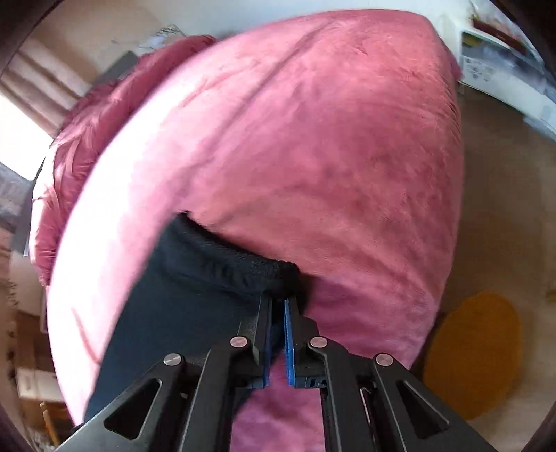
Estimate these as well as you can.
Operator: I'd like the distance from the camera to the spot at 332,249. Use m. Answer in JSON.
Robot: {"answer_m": 0.128}
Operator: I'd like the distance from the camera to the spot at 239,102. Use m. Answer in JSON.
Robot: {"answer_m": 0.223}
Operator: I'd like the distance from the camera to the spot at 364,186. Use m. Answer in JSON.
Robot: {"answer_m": 0.133}
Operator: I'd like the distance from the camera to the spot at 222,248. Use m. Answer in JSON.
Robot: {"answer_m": 0.136}
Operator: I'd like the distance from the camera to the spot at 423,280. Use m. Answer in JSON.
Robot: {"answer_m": 0.104}
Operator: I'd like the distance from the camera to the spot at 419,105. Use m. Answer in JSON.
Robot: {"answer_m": 0.135}
